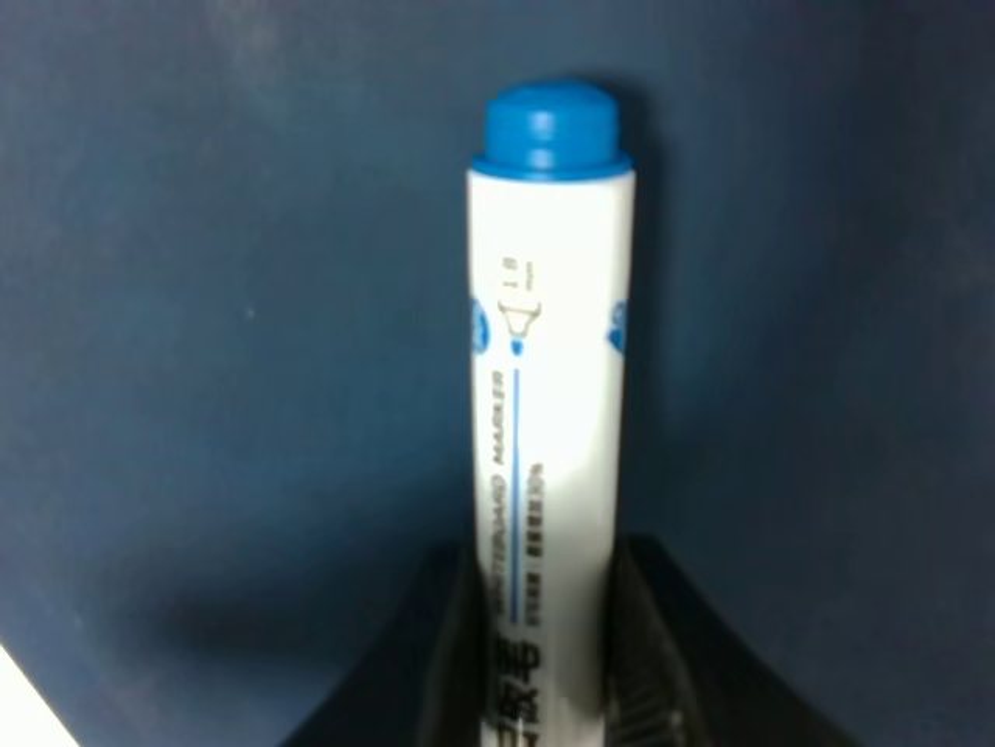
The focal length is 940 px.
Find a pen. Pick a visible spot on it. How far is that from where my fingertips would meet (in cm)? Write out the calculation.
Where the fingertips would meet: at (531, 608), depth ~ 12.4 cm
Pen: at (546, 388), depth ~ 9.5 cm
Forward = object depth - fingertip depth = 9.5 - 12.4 = -2.9 cm
Right of the fingertips ~ 0.1 cm
Down from the fingertips ~ -2.9 cm
Total distance = sqrt(forward**2 + right**2 + down**2) = sqrt((-2.9)**2 + 0.1**2 + (-2.9)**2) = 4.1 cm
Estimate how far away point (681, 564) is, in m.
0.139
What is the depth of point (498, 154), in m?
0.091
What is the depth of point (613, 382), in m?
0.099
